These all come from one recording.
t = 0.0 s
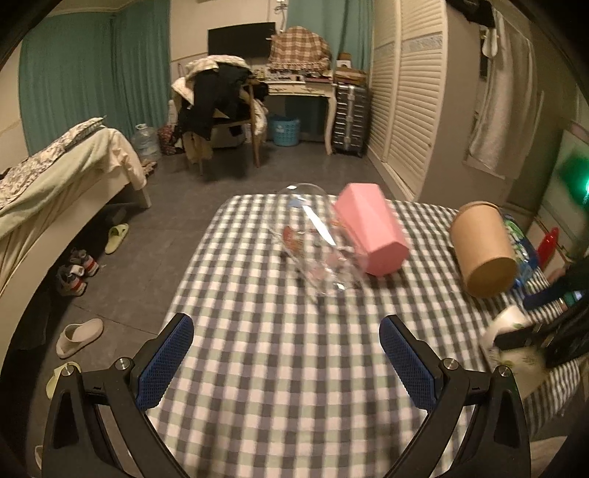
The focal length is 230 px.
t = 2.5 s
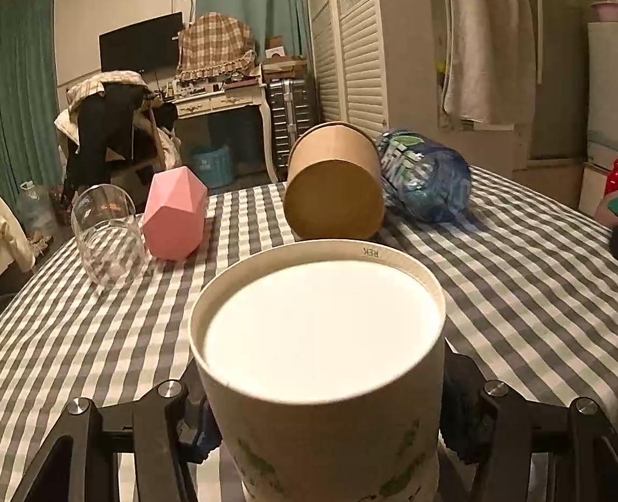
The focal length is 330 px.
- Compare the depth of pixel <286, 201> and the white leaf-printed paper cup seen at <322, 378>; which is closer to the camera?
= white leaf-printed paper cup seen at <322, 378>
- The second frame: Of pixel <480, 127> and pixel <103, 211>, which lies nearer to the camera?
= pixel <103, 211>
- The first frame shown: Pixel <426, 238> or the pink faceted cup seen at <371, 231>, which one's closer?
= pink faceted cup seen at <371, 231>
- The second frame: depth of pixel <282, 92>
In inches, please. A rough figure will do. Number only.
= 80
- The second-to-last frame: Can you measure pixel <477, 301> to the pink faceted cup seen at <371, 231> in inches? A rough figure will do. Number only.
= 6
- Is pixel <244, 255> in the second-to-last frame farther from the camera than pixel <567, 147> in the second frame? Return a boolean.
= False
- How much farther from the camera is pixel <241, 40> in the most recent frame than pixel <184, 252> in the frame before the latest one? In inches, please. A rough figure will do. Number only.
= 42
